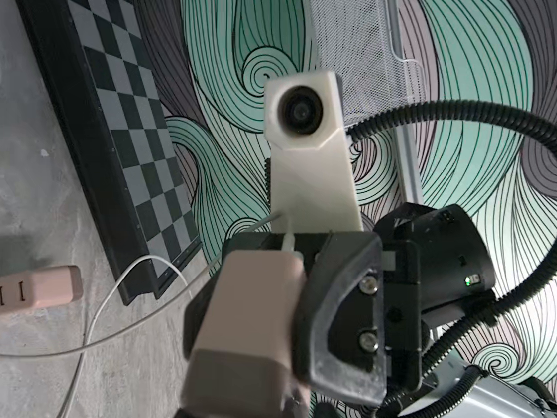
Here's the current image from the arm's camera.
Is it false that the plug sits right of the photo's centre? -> yes
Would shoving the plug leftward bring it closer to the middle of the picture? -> no
